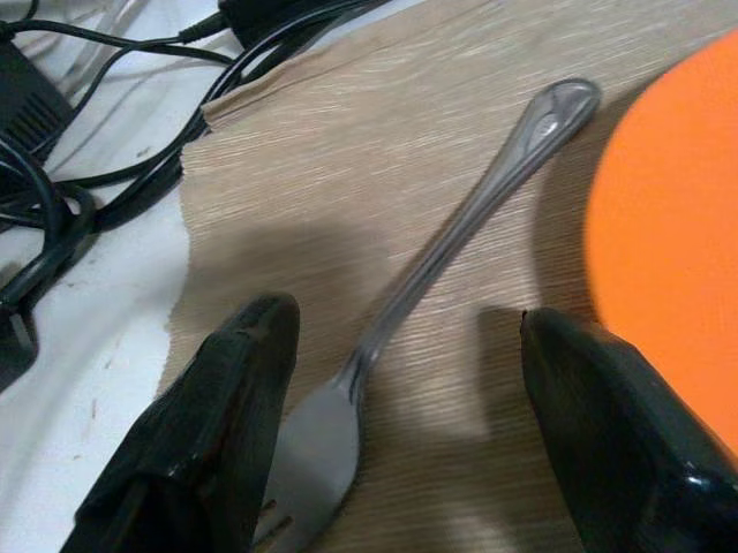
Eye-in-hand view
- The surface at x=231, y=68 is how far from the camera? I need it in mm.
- The camera is 231 mm from the surface at x=231, y=68.
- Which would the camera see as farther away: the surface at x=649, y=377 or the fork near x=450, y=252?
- The fork near x=450, y=252 is farther.
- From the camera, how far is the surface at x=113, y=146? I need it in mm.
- Around 251 mm.
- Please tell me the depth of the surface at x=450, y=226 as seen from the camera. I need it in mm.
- About 131 mm from the camera.
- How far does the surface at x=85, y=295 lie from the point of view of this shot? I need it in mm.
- It's about 193 mm away.
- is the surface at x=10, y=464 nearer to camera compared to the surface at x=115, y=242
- Yes
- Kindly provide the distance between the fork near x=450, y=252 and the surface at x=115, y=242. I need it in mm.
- It's about 158 mm.
